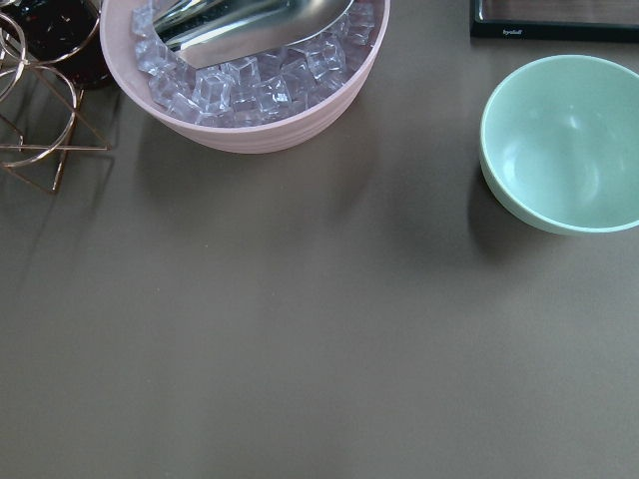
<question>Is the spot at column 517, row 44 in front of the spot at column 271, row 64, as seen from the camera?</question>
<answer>no</answer>
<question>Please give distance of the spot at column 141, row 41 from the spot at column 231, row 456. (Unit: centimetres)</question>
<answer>30.7</answer>
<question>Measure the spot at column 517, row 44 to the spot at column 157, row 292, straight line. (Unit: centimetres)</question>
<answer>37.1</answer>
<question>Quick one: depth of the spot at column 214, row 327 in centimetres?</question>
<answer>35.0</answer>
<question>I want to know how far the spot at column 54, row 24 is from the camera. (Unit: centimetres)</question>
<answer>36.5</answer>
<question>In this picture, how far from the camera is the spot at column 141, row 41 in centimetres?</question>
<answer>33.9</answer>
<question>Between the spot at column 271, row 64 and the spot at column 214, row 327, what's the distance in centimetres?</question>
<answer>20.3</answer>
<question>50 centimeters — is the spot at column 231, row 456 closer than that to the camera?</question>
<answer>yes</answer>
